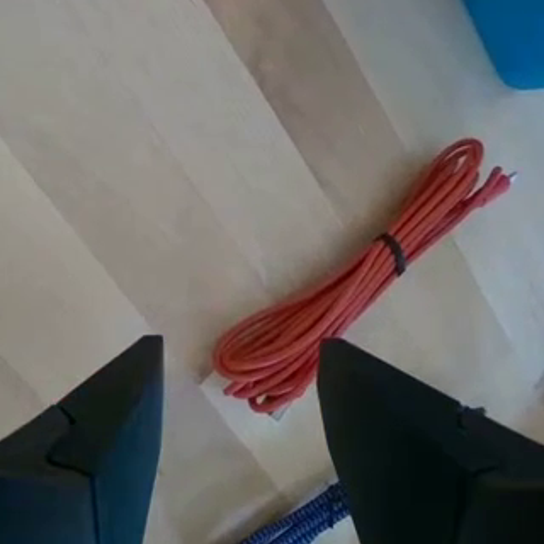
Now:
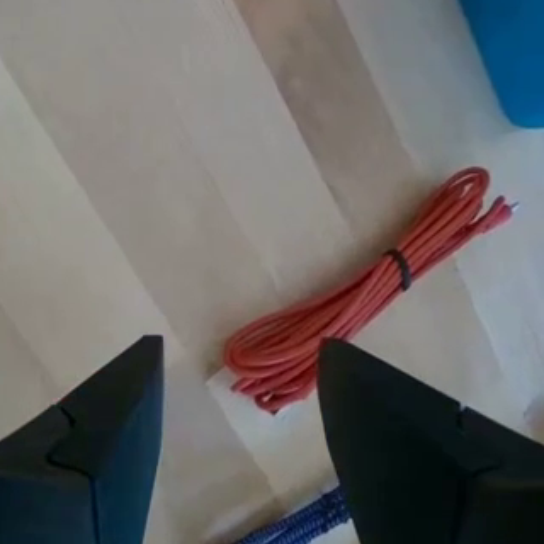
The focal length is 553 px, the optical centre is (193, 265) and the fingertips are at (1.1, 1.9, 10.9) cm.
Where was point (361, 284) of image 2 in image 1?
[353, 272]
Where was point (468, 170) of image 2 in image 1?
[461, 142]
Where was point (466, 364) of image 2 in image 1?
[472, 340]
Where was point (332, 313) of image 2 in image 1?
[324, 306]
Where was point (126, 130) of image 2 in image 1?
[94, 138]
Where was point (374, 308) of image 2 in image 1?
[369, 296]
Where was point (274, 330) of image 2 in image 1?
[264, 328]
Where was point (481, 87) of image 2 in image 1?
[472, 51]
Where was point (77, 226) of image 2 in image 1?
[49, 242]
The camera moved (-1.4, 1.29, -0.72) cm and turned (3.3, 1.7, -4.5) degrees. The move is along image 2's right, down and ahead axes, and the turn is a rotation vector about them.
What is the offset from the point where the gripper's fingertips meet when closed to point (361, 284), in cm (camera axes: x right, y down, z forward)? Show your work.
Same point in image 1: (353, 272)
Lens distortion: small
Without the rotation = (353, 272) rotated by (-3.3, -1.7, 4.5) degrees = (334, 316)
Shift in y = 316 − 284 = 32 px
Pixels from centre = 316 − 265 = 51 px
Depth = (focal length × move down − pixels from centre × move ahead) / shift = (553 × 1.29 − 51 × (-0.72)) / 32 = (713.37 − (-36.72)) / 32 = 750.09 / 32 = 23.4 cm
Right of the camera = (x − centre x) × depth / focal length = (361 − 193) × 23.4 / 553 = 7.1 cm
Down from the camera = (y − centre y) × depth / focal length = (284 − 265) × 23.4 / 553 = 0.8 cm
From the fingertips = (right, down, depth) − fingertips = (7.1, 0.8, 23.4) − (1.1, 1.9, 10.9) = (6.0, -1.1, 12.5) cm
Between the fingers? no
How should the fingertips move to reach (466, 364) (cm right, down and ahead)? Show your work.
Same point in image 1: (472, 340)
Lens distortion: small
Without the rotation = (472, 340) rotated by (-3.3, -1.7, 4.5) degrees = (447, 392)
Shift in y = 392 − 364 = 28 px
Pixels from centre = 392 − 265 = 127 px
Depth = (focal length × move down − pixels from centre × move ahead) / shift = (553 × 1.29 − 127 × (-0.72)) / 28 = (713.37 − (-91.44)) / 28 = 804.81 / 28 = 28.7 cm
Right of the camera = (x − centre x) × depth / focal length = (466 − 193) × 28.7 / 553 = 14.2 cm
Down from the camera = (y − centre y) × depth / focal length = (364 − 265) × 28.7 / 553 = 5.1 cm
From the fingertips = (right, down, depth) − fingertips = (14.2, 5.1, 28.7) − (1.1, 1.9, 10.9) = (13.1, 3.2, 17.8) cm
Between the fingers? no
